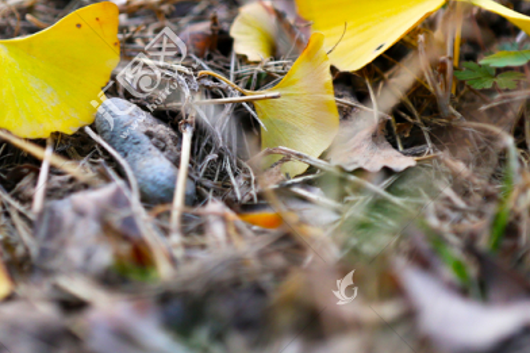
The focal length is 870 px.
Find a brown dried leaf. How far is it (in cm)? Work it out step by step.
Position in the image: (365, 146)
Edges: (338, 134), (414, 165)
Size in the image = √((414 - 338)² + (165 - 134)²) = 82 px
Actual size ≈ 1.7 cm
Depth = focal length × actual size / size in the image = 870 × 1.7 / 82 = 18.0 cm
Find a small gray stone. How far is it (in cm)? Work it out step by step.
Position in the image: (139, 150)
Edges: (104, 102), (188, 203)
Size in the image = √((188 - 104)² + (203 - 102)²) = 131 px
Actual size ≈ 2.8 cm
Depth = focal length × actual size / size in the image = 870 × 2.8 / 131 = 18.6 cm
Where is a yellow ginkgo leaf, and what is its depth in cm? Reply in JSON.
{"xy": [390, 4], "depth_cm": 19.2}
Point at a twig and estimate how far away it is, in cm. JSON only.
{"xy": [15, 139], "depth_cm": 18.4}
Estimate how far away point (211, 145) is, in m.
0.194
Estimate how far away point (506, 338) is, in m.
0.141
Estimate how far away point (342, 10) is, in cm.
19.5
